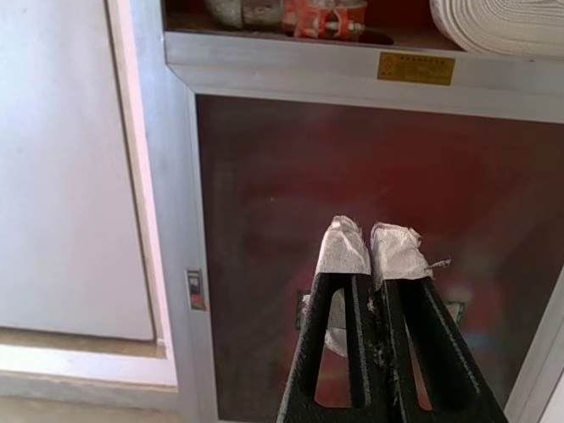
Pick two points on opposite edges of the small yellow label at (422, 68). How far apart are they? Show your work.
Actual span ≈ 9.2 cm
Edges: (378, 65), (452, 71)
Span in pixels = √((452 - 378)² + (71 - 65)²) = 74 px
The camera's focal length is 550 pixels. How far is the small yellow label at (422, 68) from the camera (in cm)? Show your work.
Depth = focal length × actual span / span in pixels = 550 × 9.2 / 74 = 68.4 cm
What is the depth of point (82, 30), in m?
0.887
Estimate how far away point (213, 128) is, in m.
0.732
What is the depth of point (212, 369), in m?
1.022
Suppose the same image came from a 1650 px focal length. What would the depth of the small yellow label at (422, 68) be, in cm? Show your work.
Depth = focal length × actual span / span in pixels = 1650 × 9.2 / 74 = 205.1 cm
